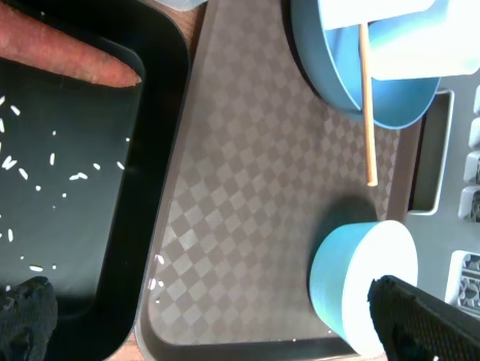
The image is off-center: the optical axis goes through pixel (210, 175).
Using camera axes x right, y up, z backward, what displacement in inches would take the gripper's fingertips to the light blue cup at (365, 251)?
(5.0, -1.1, -7.1)
